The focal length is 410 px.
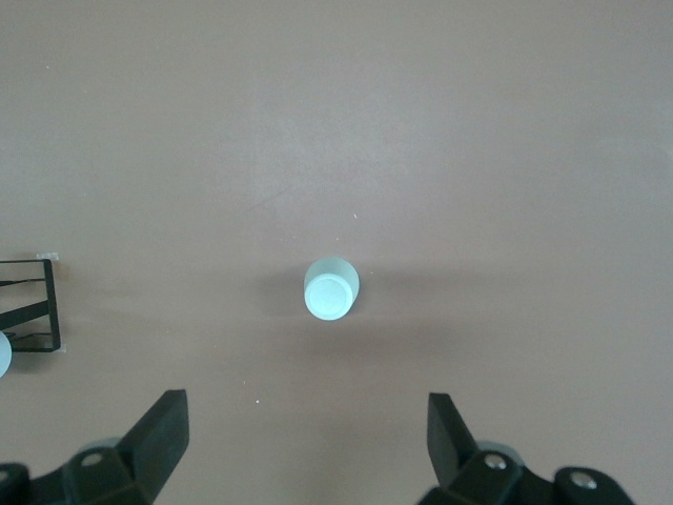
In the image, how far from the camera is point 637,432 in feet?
1.883

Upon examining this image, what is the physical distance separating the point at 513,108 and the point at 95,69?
1.808 ft

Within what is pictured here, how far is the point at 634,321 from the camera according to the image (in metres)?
0.554

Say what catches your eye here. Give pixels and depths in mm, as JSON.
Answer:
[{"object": "mint cup", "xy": [330, 289], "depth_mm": 474}]

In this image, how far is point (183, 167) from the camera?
54.5 centimetres

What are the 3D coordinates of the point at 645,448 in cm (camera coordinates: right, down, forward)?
(43.7, 27.8, 57.6)

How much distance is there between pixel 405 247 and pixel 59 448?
23.24 inches

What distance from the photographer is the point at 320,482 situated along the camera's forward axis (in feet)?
1.958

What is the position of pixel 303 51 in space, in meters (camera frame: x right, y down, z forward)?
(-0.046, -0.262, 0.522)

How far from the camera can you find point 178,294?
1.861 feet

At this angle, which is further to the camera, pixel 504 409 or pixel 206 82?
pixel 504 409

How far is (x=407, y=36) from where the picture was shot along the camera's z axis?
0.516 meters

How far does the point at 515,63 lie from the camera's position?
0.517 m

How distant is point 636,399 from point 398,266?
1.273 ft

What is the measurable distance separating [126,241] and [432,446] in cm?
53.8

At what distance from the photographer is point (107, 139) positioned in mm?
543

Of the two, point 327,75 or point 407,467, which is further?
point 407,467
